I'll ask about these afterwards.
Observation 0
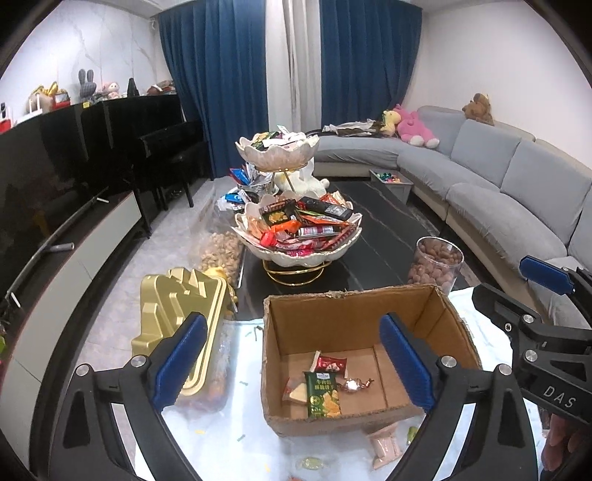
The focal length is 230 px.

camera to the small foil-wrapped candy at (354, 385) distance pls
28.9 cm
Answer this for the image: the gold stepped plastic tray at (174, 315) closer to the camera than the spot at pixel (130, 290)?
yes
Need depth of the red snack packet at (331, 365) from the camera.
30.7 cm
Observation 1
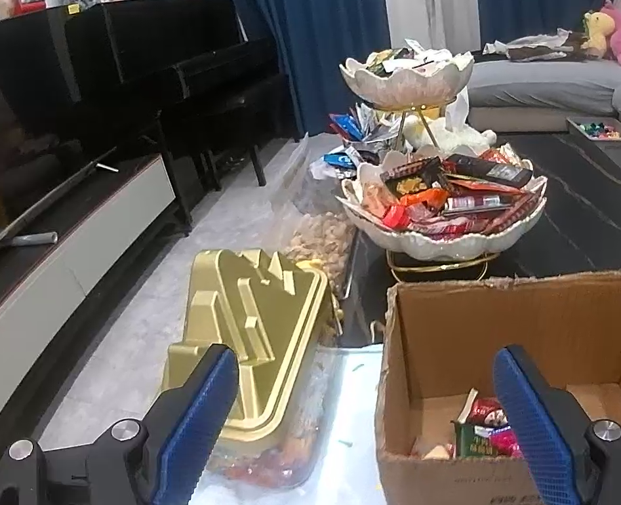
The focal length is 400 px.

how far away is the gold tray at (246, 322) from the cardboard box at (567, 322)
26.2 cm
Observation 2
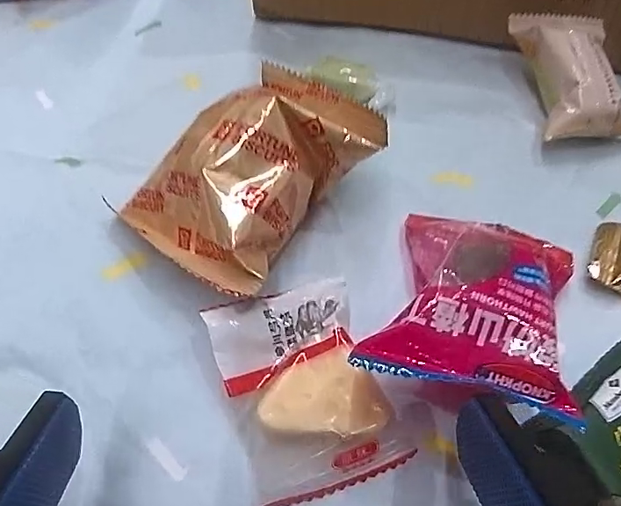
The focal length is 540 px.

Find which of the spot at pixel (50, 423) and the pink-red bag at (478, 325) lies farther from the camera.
the pink-red bag at (478, 325)
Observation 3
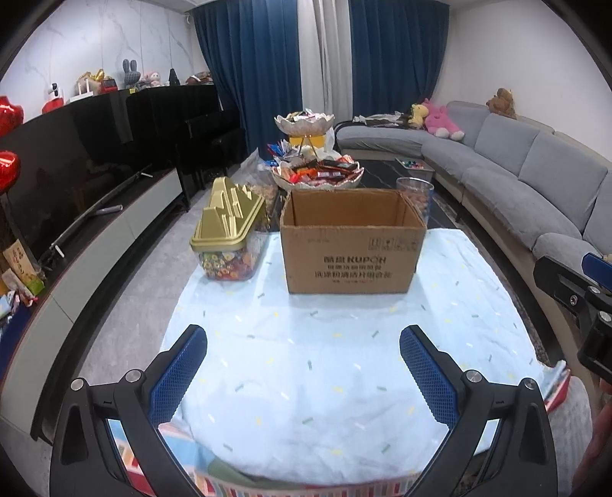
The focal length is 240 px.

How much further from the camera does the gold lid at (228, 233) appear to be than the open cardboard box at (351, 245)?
6.8 cm
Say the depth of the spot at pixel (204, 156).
187.0 cm
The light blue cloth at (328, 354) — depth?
34.2 cm
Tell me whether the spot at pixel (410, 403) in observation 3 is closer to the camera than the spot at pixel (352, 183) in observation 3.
yes
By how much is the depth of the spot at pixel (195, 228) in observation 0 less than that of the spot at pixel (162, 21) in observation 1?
127.5 cm
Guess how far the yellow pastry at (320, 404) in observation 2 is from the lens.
13.7 cm
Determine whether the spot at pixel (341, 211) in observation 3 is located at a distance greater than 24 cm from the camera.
yes
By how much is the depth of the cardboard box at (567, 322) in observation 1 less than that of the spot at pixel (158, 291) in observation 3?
78.0 cm
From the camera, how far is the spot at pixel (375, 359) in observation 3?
32.7 cm
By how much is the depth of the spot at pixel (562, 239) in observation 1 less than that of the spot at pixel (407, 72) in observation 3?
133.6 cm
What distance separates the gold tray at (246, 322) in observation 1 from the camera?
31.8 cm
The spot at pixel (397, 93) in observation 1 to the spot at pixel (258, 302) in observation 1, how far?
33.3 cm
